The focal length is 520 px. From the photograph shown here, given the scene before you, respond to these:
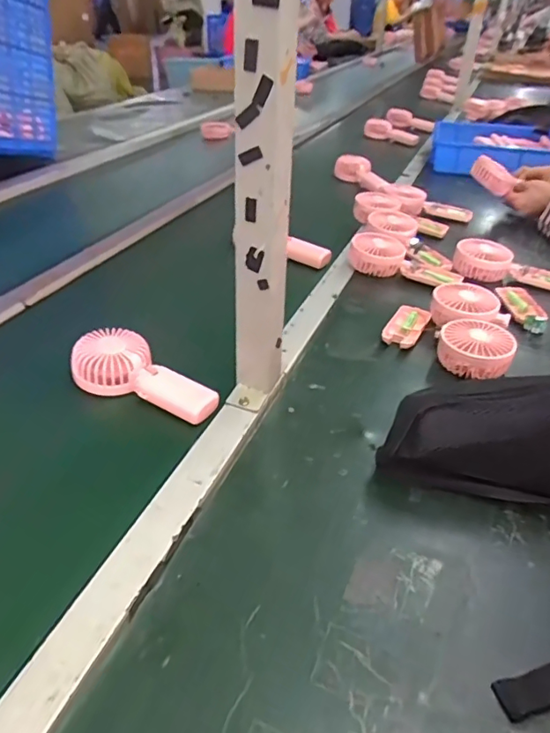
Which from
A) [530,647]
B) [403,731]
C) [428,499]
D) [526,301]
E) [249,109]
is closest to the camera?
[403,731]

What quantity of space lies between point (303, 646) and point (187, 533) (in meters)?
0.132

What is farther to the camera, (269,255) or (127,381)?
(127,381)

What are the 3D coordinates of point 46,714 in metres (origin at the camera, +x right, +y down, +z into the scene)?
(-0.146, 0.222, 0.334)

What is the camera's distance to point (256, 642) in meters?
0.382

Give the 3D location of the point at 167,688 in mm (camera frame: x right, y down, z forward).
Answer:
(-73, 217, 353)

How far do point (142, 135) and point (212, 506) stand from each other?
1475mm

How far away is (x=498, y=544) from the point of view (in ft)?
1.483

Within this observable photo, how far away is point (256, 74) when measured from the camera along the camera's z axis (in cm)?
40.9

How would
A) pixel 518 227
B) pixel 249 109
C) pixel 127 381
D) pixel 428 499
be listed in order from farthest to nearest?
1. pixel 518 227
2. pixel 127 381
3. pixel 428 499
4. pixel 249 109

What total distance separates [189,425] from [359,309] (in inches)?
12.93

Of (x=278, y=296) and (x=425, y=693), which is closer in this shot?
(x=425, y=693)

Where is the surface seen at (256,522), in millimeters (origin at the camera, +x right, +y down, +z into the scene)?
(-17, 137, 460)

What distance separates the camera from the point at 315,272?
89.0 cm

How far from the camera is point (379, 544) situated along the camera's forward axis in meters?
0.450

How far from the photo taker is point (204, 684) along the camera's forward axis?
356 mm

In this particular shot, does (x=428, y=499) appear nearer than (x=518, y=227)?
Yes

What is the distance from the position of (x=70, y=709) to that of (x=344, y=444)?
1.062 ft

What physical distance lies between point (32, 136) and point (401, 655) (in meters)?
1.275

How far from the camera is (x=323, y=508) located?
0.480m

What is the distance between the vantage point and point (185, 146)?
5.485ft

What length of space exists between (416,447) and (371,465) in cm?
6.2

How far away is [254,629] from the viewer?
390 millimetres
